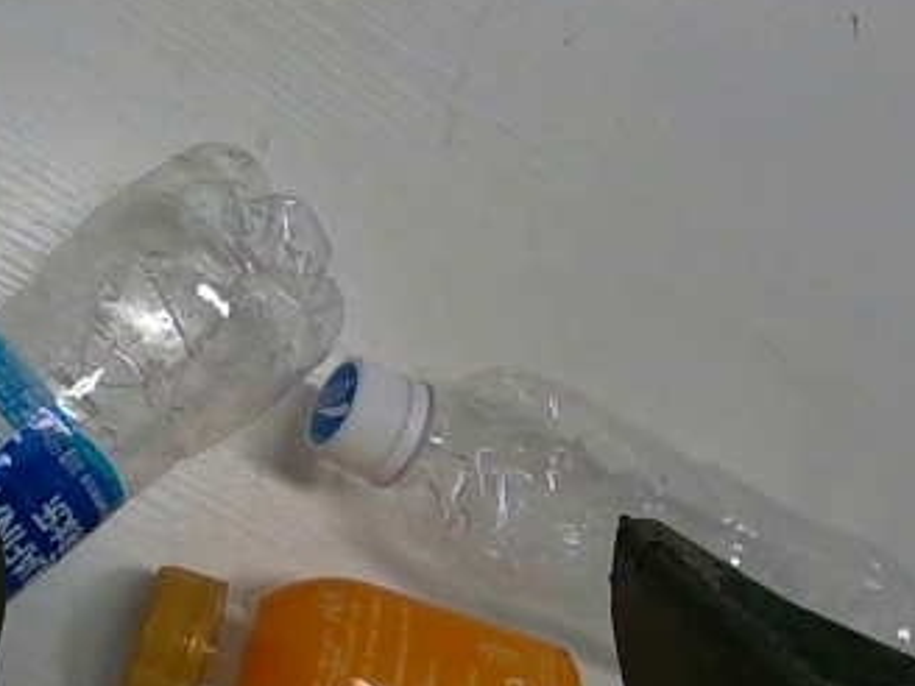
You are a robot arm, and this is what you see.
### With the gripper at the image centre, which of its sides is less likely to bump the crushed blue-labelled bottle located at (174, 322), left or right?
right

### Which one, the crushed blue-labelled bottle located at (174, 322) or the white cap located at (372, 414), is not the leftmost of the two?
the white cap

